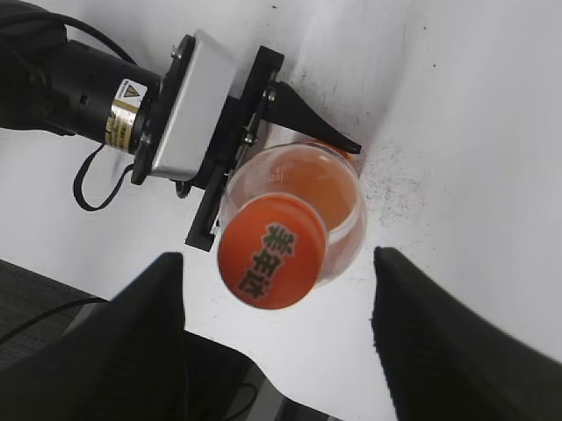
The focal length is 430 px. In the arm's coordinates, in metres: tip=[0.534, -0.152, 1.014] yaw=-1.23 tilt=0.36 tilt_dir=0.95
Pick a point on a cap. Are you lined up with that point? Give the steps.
Cap: at (270, 250)
Going straight down, the gripper lands at: (278, 284)
Offset right in the picture ~ -0.001 m
Offset up in the picture ~ 0.011 m
Picture right, in the arm's axes = (cos(yaw), sin(yaw)) = (cos(-1.23), sin(-1.23)) = (0.334, -0.942)
Picture up, in the arm's axes = (-sin(yaw), cos(yaw)) = (0.942, 0.334)
Move = offset right * picture right + offset up * picture up = -0.001 * (0.334, -0.942) + 0.011 * (0.942, 0.334) = (0.010, 0.005) m
New position = tip + move = (0.534, -0.152) + (0.010, 0.005) = (0.544, -0.147) m
Length of the move = sqrt(0.010**2 + 0.005**2) = 0.011 m
Lined up (within 0.02 m)? 0.011 < 0.02, so yes
